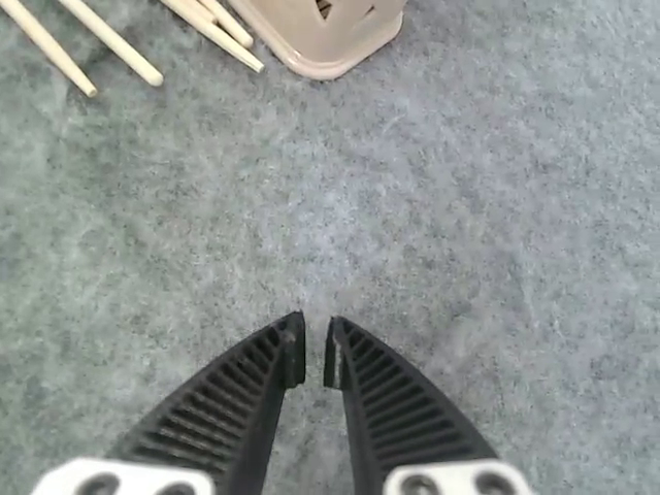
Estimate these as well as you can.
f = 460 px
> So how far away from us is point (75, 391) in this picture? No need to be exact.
134 mm
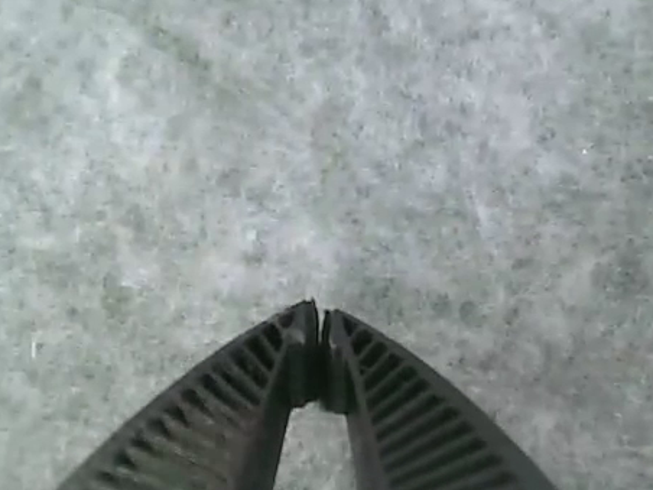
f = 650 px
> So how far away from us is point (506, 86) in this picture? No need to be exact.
138 mm
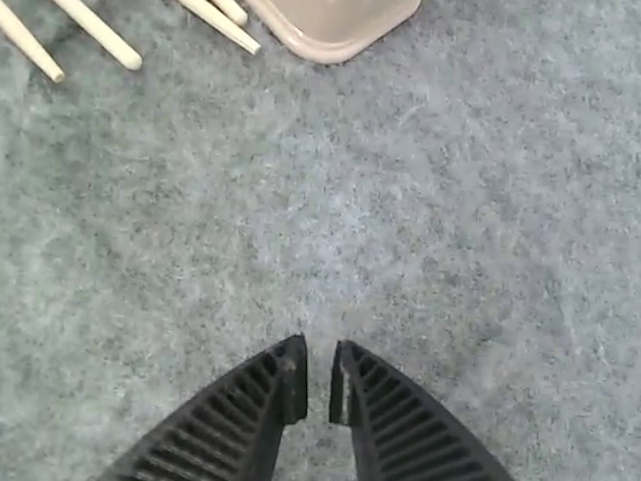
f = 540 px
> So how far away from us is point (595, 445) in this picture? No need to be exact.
180 mm
